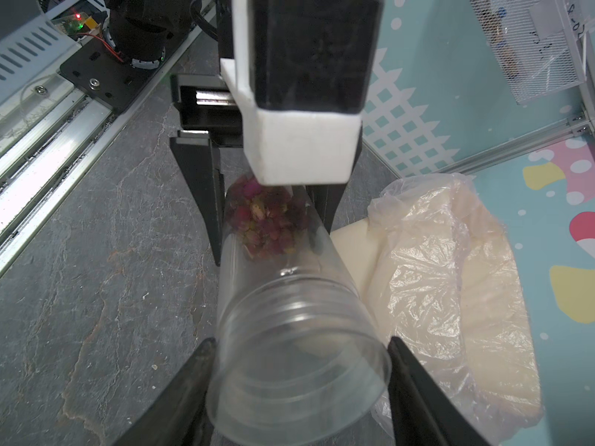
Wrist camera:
Between the spot at pixel (281, 182) and the spot at pixel (92, 418), the one that lies farther from the camera is the spot at pixel (92, 418).
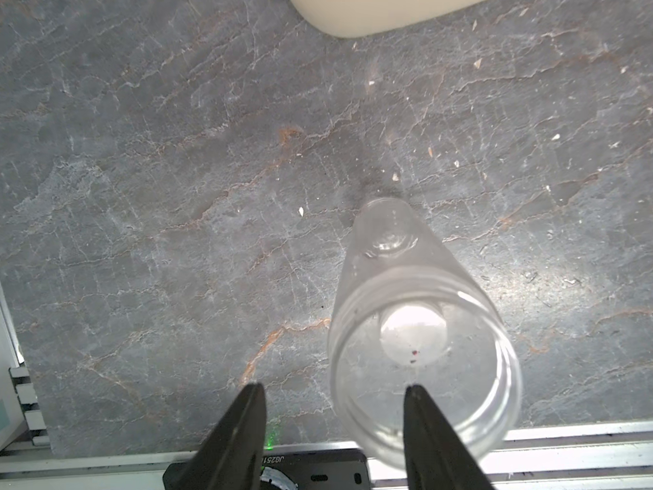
Between the spot at pixel (384, 36) and the desk at pixel (114, 191), the one that lies farther from the camera is the desk at pixel (114, 191).
